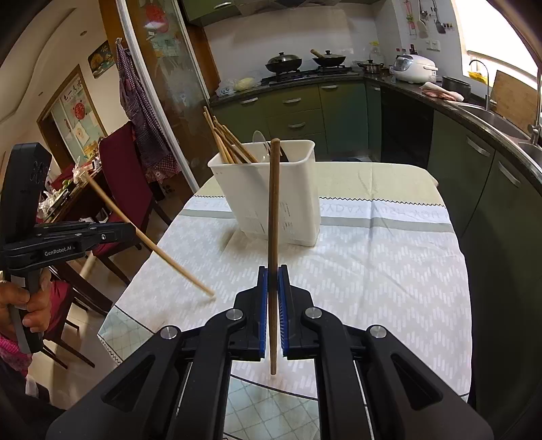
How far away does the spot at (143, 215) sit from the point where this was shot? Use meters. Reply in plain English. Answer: The spot at (143, 215) appears at a camera distance of 1.150 meters.
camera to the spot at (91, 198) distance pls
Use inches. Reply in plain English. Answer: Relative to the camera, the spot at (91, 198) sits at a depth of 54.1 inches.
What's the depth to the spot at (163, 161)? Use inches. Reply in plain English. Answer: The distance from the camera to the spot at (163, 161) is 47.1 inches.
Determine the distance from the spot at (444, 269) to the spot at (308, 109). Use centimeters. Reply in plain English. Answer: The direct distance between the spot at (444, 269) and the spot at (308, 109) works out to 160.9 centimeters.
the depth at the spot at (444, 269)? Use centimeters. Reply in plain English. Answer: Relative to the camera, the spot at (444, 269) sits at a depth of 22.9 centimeters.
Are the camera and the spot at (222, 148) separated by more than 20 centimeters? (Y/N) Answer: Y
